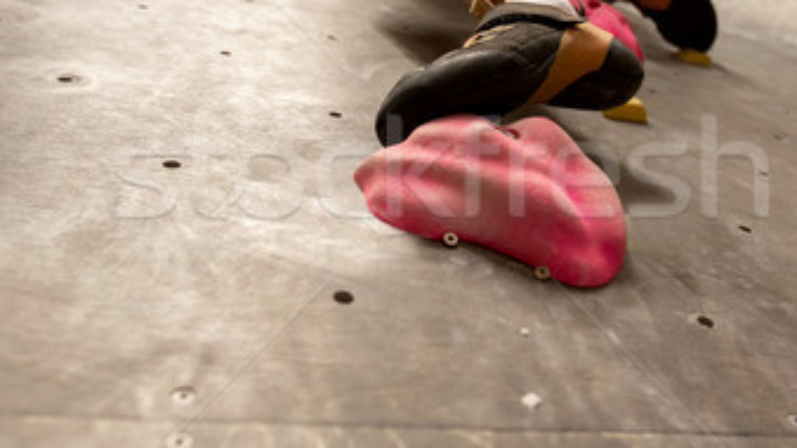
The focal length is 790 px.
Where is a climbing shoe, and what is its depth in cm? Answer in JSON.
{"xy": [515, 69], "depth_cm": 82.2}
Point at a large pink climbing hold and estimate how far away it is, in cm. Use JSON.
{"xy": [503, 194], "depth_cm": 74.2}
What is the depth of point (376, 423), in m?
0.57
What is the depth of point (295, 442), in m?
0.55
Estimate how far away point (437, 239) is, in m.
0.75
